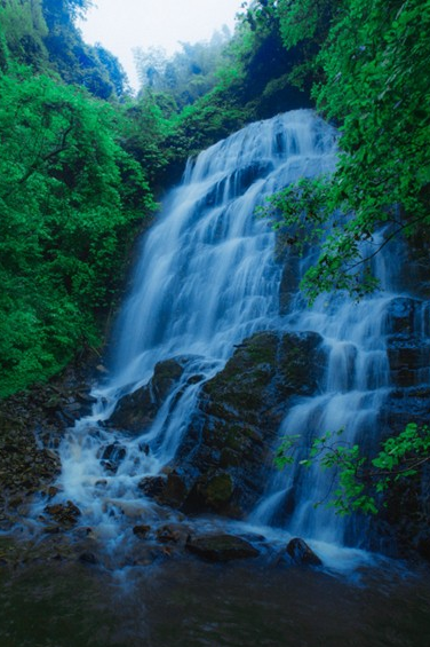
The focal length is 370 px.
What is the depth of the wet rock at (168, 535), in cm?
533.6
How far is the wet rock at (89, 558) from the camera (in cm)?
464.8
